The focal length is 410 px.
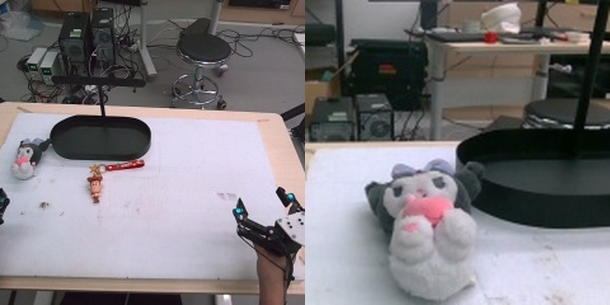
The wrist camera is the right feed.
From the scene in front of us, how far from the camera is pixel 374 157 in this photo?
44.3 centimetres

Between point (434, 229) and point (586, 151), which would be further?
point (586, 151)

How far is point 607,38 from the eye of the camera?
110.19 inches

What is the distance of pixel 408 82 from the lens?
2.856m

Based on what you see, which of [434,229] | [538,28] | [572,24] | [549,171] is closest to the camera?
[434,229]

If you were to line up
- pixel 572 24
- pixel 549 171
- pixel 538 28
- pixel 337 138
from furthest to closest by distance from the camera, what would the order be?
pixel 572 24 > pixel 538 28 > pixel 337 138 > pixel 549 171

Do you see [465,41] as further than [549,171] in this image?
Yes

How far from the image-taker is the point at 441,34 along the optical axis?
5.295ft

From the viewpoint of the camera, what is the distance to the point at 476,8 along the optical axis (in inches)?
97.63

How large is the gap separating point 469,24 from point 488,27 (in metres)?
0.119

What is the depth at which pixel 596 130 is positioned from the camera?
1.551 feet

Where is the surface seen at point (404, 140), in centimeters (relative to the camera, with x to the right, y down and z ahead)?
(-30.2, -6.9, 226.3)

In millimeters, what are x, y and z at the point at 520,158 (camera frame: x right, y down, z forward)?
(68, 7, 455)

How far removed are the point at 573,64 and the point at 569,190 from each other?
8.715 feet

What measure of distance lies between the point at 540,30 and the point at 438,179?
5.841 feet

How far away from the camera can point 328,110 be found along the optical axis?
1617 mm

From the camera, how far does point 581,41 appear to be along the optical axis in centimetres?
172.1

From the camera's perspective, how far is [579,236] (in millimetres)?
316

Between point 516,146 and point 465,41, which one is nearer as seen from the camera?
point 516,146

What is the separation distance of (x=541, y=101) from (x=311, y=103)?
1.445 metres

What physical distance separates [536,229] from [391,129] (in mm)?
1480

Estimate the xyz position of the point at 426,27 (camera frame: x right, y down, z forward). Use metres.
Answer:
(-0.144, -0.578, 1.842)

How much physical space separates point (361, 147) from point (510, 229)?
0.752ft
